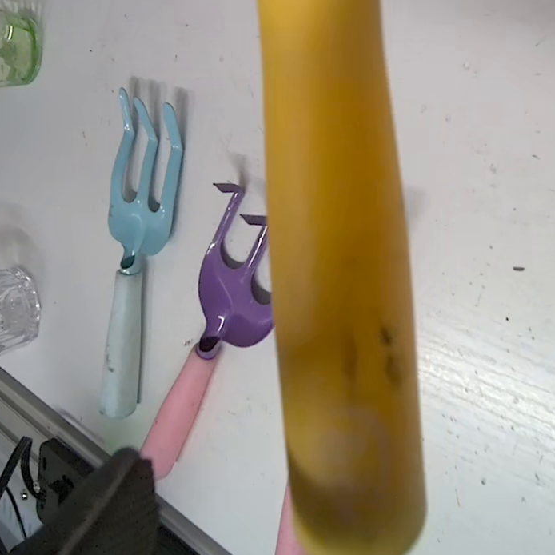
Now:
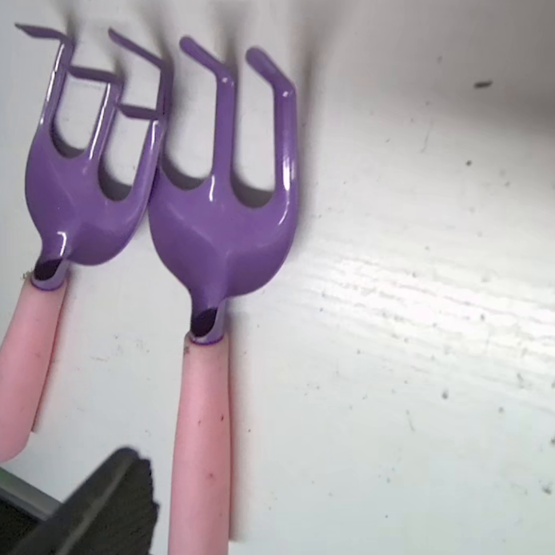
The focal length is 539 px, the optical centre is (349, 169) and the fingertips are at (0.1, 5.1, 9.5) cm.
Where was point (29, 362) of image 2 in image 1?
[186, 409]
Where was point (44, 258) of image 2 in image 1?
[206, 335]
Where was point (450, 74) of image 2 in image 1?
[497, 258]
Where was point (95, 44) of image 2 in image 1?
[257, 194]
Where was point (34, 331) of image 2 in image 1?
[193, 387]
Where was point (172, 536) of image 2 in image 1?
out of view
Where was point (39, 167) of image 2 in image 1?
[209, 271]
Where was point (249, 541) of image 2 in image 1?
out of view
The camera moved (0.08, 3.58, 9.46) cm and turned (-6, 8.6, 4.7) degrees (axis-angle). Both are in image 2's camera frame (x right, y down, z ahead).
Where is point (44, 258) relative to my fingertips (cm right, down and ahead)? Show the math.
Same point in image 1: (206, 335)
Lens distortion: small
Corrected for the turn = (206, 335) rotated by (6, -8.6, -4.7) degrees = (133, 296)
Shift in x = 133 − 44 = 89 px
Pixels from centre = 133 − 349 = -216 px
Depth = (focal length × move right − pixels from centre × move ahead) / shift = (539 × 0.08 − (-216) × 9.46) / 89 = (43.12 − (-2043.36)) / 89 = 2086.48 / 89 = 23.4 cm
Right of the camera ≈ -13.3 cm
Down from the camera ≈ 3.6 cm
Offset = (right, down, depth) − fingertips = (-13.3, 3.6, 23.4) − (0.1, 5.1, 9.5) = (-13.4, -1.5, 13.9) cm
Would closing now pinch that exact spot? no
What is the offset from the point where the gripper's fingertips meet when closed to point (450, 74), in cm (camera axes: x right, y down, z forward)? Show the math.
Same point in image 1: (497, 258)
Lens distortion: small, but non-square pixels can throw off triangulation
Estimated depth ≈ 17.0 cm
Right of the camera ≈ 3.2 cm
Down from the camera ≈ -2.8 cm
Offset = (right, down, depth) − fingertips = (3.2, -2.8, 17.0) − (0.1, 5.1, 9.5) = (3.1, -7.9, 7.5) cm
Would closing now pinch that exact spot? no
